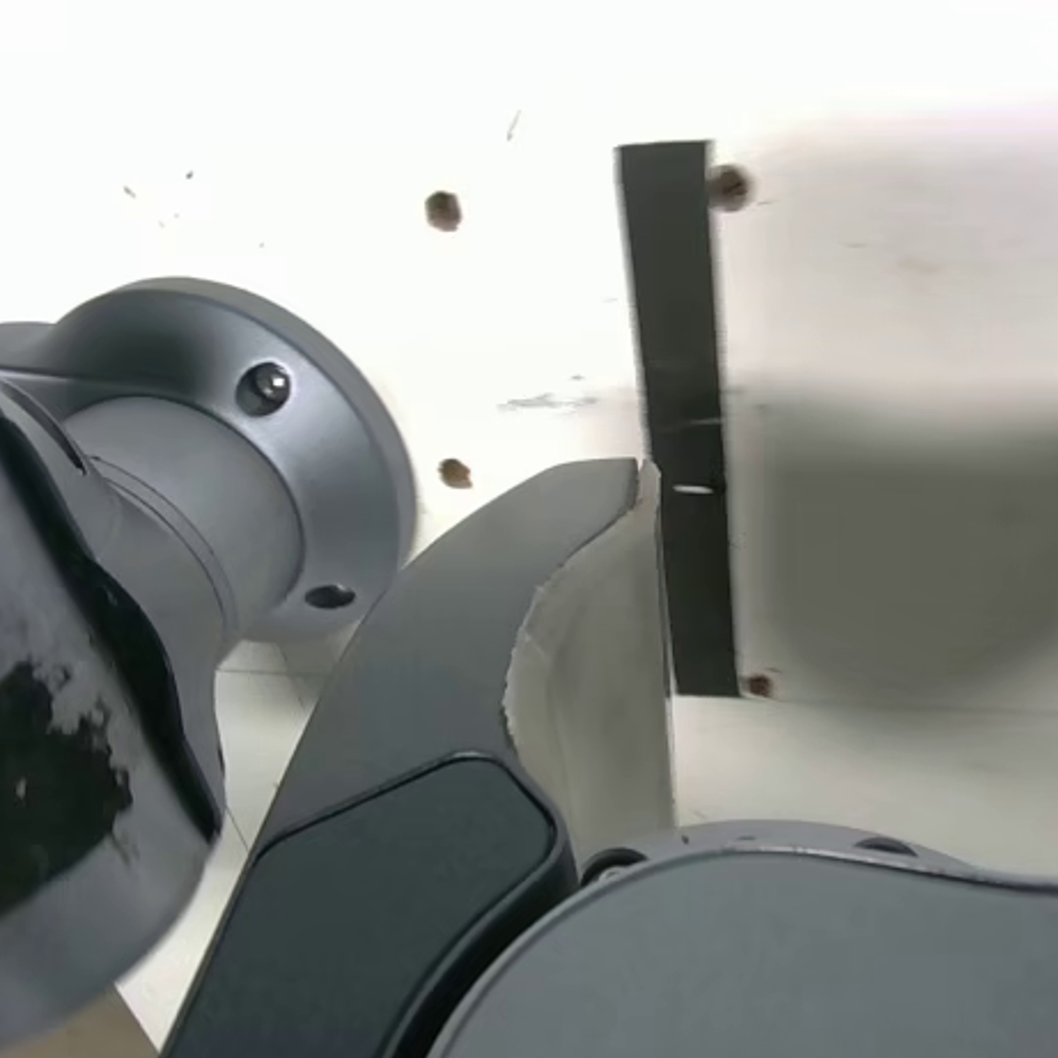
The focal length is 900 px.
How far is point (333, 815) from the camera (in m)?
0.07
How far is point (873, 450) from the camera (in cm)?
21.4
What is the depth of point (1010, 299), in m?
0.19
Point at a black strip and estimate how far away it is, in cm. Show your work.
Pixel: (682, 414)
Edges: (646, 422), (721, 418)
Apparent size = √((721 − 646)² + (422 − 418)²) = 75 px
Physical size ≈ 1.8 cm
Depth = focal length × physical size ÷ apparent size = 900 × 1.8 ÷ 75 = 21.6 cm
